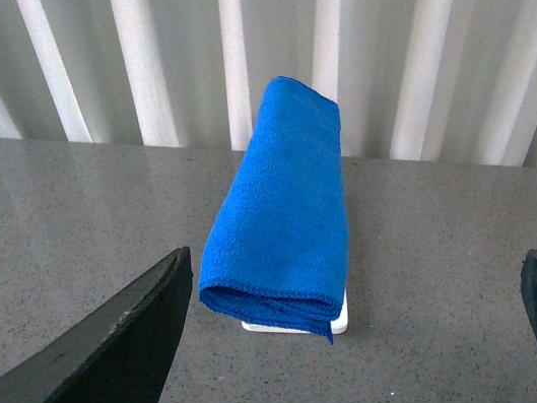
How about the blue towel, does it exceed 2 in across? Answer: yes
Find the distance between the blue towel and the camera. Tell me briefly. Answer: Roughly 11.4 in.
